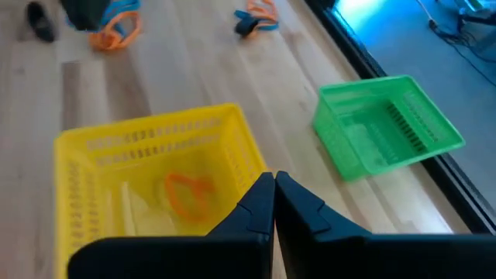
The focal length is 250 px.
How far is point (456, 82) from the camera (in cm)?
205.2
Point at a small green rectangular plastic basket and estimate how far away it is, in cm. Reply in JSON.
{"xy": [383, 128], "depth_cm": 34.8}
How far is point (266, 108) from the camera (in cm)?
32.6
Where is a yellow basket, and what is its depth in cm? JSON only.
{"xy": [157, 173], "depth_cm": 24.7}
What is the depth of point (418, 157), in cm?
26.0
